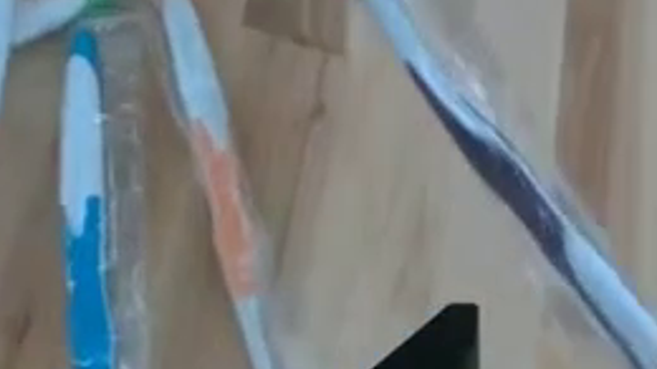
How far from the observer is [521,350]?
0.292 meters

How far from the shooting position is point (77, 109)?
27.8 centimetres

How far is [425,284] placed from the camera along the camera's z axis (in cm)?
29.2

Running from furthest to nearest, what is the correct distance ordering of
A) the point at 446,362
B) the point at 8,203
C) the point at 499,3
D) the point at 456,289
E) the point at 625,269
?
1. the point at 499,3
2. the point at 625,269
3. the point at 456,289
4. the point at 8,203
5. the point at 446,362

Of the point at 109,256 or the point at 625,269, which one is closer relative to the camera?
the point at 109,256

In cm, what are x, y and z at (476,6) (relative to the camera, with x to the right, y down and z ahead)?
(6.3, -7.5, 34.3)

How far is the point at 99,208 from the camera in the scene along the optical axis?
0.267 metres

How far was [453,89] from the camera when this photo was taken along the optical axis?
18.4cm

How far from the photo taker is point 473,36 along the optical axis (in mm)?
337

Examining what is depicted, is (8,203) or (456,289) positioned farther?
(456,289)

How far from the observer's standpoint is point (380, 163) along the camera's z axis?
305mm

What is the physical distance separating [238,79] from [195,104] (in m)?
0.022

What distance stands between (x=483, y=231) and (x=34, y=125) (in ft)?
0.506

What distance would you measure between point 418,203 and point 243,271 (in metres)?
0.069

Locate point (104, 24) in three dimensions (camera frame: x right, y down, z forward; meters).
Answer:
(-0.072, -0.054, 0.296)

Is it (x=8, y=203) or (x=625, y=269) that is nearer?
(x=8, y=203)

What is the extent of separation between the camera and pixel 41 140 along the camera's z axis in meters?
0.276

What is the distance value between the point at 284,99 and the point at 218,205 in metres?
0.049

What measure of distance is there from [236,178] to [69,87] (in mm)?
58

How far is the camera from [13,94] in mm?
280

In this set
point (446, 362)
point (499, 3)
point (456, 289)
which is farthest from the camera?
point (499, 3)

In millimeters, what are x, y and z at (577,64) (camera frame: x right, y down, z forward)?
(109, -53, 348)

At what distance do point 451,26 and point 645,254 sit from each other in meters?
0.124
